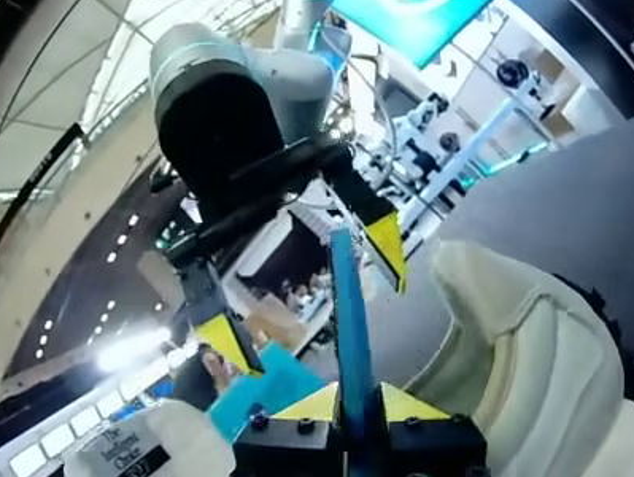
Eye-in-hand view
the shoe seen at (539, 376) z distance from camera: 7.5 cm.
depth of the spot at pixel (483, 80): 320.7 cm.
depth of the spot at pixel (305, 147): 20.9 cm.
